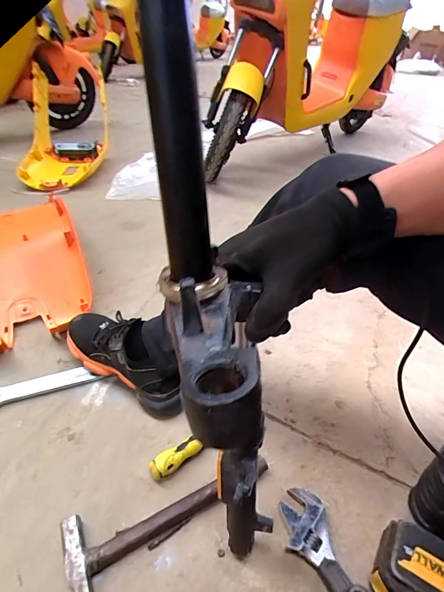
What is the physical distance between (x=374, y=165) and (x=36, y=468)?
618mm

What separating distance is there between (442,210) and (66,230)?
78.5 cm

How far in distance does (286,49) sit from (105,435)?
1300mm

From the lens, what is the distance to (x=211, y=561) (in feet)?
1.42

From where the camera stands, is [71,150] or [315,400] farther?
[71,150]

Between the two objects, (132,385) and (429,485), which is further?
(132,385)

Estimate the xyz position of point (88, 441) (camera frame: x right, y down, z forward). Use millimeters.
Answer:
(-213, 233, 557)

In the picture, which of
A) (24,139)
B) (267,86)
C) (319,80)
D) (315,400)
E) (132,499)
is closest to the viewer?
(132,499)

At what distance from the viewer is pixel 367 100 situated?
180.7 cm

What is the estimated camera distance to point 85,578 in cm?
40.2

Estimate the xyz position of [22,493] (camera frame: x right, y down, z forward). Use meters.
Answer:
(-0.287, 0.285, 0.501)

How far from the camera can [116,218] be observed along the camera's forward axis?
1168 millimetres

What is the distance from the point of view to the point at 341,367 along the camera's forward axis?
0.68 metres

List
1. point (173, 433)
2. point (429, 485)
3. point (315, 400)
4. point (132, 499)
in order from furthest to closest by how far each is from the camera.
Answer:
point (315, 400)
point (173, 433)
point (132, 499)
point (429, 485)

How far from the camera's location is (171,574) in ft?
1.39

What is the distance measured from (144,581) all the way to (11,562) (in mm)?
171

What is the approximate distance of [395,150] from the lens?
185.2 cm

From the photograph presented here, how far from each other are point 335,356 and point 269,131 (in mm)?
1694

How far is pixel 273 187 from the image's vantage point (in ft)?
5.06

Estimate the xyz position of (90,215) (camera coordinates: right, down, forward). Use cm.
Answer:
(-44.2, -27.3, 117.2)

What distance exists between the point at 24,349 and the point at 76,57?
6.418ft

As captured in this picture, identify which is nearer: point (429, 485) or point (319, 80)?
point (429, 485)

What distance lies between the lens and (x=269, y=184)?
5.079 feet
